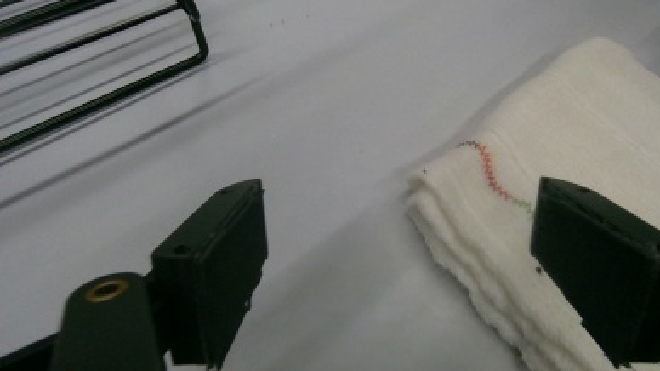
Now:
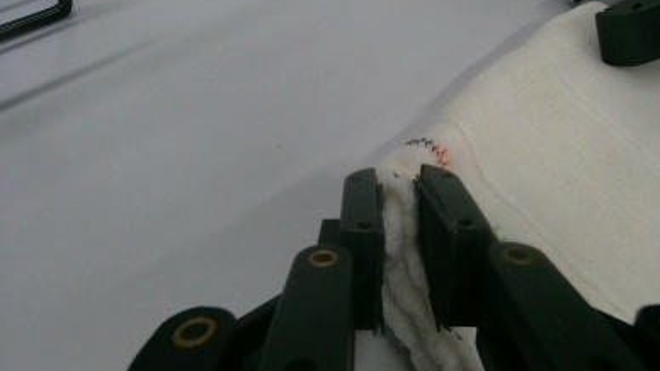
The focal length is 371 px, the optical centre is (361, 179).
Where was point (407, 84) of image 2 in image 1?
[454, 105]
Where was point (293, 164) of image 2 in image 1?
[372, 164]
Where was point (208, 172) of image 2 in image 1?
[311, 170]
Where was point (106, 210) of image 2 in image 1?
hidden
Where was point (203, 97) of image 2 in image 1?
[303, 117]
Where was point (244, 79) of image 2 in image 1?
[331, 103]
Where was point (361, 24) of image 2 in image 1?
[415, 61]
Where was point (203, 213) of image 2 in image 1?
[310, 199]
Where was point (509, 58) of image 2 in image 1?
[534, 84]
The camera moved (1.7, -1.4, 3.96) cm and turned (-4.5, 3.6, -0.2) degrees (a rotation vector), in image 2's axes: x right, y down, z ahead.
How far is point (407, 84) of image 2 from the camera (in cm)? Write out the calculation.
In image 1: (454, 105)
Lens distortion: small
Without the rotation = (454, 105) rotated by (4.5, -3.6, 0.2) degrees = (431, 76)
Shift in x = 431 - 407 = 24 px
Pixels from centre = 431 - 361 = 70 px
Depth = (focal length * move right - pixels from centre * move ahead) / shift = (371 * 1.7 - 70 * 3.96) / 24 = (630.7 - 277.2) / 24 = 353.5 / 24 = 14.7 cm
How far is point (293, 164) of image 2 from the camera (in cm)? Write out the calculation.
In image 1: (372, 164)
Lens distortion: small
Without the rotation = (372, 164) rotated by (4.5, -3.6, 0.2) degrees = (349, 135)
Shift in x = 349 - 293 = 56 px
Pixels from centre = 349 - 361 = -12 px
Depth = (focal length * move right - pixels from centre * move ahead) / shift = (371 * 1.7 - (-12) * 3.96) / 56 = (630.7 - (-47.52)) / 56 = 678.22 / 56 = 12.1 cm
